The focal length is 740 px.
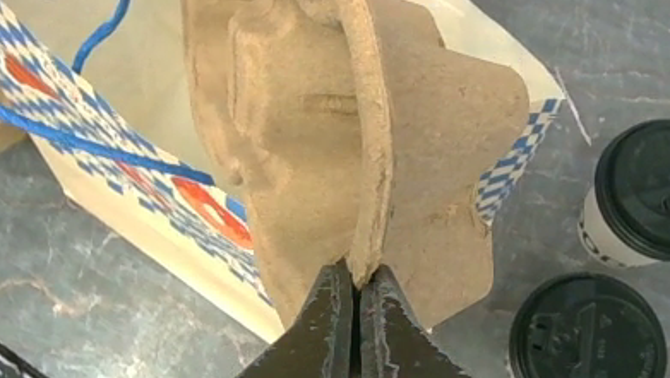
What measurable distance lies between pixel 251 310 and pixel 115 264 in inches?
4.50

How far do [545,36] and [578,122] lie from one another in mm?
78

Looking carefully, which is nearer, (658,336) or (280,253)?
(280,253)

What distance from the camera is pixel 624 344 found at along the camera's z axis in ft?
1.348

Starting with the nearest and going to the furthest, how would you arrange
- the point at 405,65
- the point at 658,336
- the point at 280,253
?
the point at 405,65 < the point at 280,253 < the point at 658,336

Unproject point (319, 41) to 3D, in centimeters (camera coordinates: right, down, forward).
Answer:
(-0.4, -3.8, 19.1)

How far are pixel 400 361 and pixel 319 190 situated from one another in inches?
4.46

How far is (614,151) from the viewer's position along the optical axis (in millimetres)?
450

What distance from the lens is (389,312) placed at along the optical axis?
113mm

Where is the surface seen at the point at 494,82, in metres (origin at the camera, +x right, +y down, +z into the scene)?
(0.035, -0.023, 0.159)

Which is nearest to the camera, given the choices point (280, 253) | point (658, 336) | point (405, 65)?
point (405, 65)

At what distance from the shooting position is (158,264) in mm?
561

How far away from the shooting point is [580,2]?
605mm

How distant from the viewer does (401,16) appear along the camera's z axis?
0.154 metres

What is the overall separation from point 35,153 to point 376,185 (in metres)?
0.526

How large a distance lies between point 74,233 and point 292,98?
419 mm

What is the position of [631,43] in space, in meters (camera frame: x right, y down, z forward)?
(0.241, -0.118, 0.592)

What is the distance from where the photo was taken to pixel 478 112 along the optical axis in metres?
0.155

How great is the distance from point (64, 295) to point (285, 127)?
410 millimetres

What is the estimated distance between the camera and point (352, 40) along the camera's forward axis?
0.420 feet

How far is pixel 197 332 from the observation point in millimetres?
545
